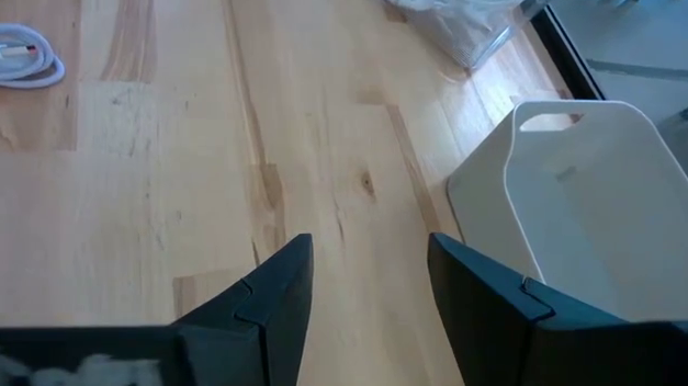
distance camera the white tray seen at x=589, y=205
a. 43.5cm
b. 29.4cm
b.
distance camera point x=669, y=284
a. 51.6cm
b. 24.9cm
b.
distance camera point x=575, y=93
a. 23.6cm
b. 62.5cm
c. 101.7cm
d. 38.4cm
d.
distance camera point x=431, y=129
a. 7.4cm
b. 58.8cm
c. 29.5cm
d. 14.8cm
c.
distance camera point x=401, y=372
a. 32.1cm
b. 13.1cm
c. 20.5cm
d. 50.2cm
c.
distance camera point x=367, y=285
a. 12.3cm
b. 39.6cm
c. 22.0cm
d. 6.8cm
c.
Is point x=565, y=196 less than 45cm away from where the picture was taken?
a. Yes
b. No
a.
